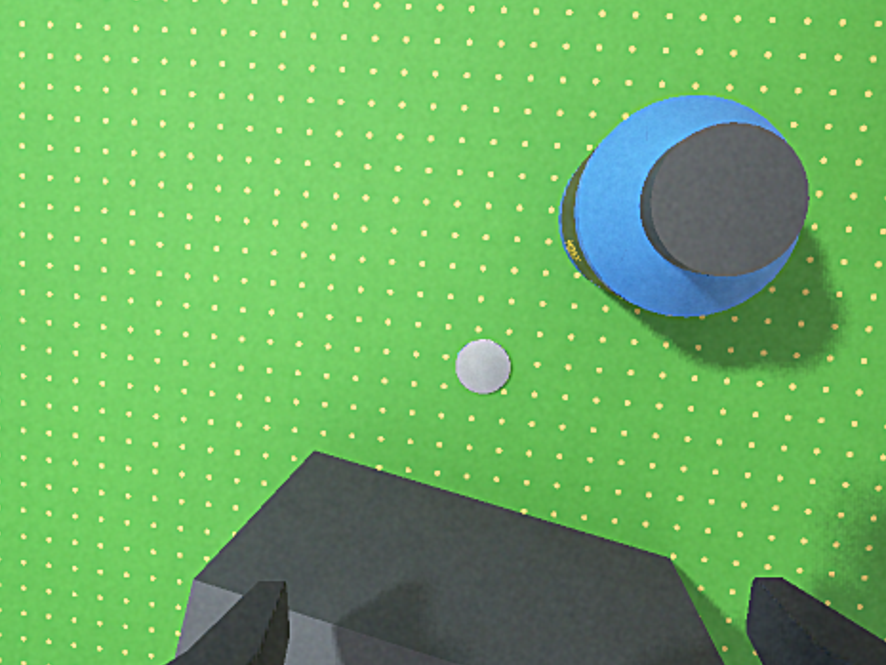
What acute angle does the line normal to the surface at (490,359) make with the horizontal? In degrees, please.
90
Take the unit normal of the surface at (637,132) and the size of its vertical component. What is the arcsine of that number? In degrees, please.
32
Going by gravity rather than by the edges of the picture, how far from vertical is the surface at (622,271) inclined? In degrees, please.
32
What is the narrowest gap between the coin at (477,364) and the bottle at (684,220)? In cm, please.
3.7
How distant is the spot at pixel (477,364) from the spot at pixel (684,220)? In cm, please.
12.3
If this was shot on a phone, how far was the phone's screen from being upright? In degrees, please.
82
